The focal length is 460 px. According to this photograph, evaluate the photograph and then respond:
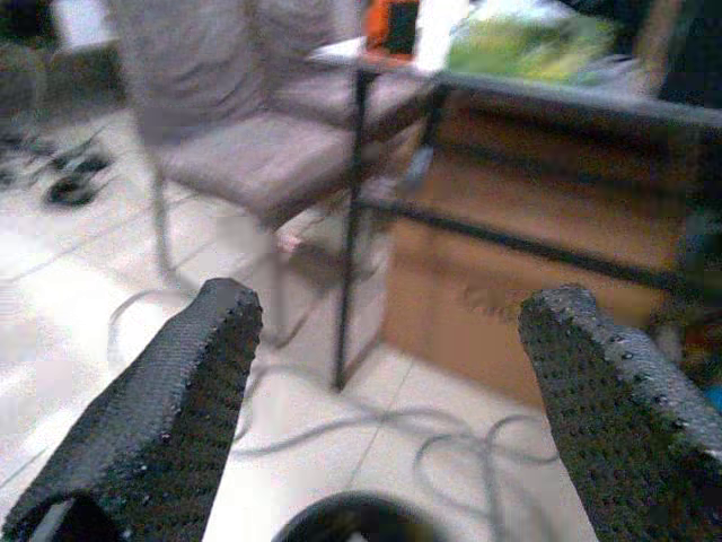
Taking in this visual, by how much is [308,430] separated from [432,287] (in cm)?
38.0

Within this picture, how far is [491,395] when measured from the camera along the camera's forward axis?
99.7 centimetres

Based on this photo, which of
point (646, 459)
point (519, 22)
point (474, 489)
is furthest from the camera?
point (474, 489)

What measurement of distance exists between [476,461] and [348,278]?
0.43 metres

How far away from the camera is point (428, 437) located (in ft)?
3.00

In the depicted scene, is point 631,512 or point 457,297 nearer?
point 631,512

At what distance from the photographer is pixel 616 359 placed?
6.9cm

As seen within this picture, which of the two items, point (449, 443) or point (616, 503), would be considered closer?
point (616, 503)

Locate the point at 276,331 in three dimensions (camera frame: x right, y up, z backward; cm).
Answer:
(-18.6, -14.9, -101.5)

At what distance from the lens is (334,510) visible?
56.7 cm

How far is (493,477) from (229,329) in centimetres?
91.1

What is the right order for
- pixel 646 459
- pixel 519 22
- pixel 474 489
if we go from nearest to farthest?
pixel 646 459 → pixel 519 22 → pixel 474 489

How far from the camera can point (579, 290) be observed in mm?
90

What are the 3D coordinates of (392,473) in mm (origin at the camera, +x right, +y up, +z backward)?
(58, -392, -854)

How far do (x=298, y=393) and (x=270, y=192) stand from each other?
427 millimetres

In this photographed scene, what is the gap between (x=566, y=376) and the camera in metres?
0.08

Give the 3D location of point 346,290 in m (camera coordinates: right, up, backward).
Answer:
(-0.027, -0.050, -0.853)

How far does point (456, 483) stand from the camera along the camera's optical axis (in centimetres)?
84.5

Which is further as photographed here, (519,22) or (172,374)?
(519,22)

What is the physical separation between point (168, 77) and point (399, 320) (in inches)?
29.24

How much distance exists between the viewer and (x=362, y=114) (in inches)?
27.08

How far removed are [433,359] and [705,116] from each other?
27.38 inches

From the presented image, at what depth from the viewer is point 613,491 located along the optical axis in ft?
0.23
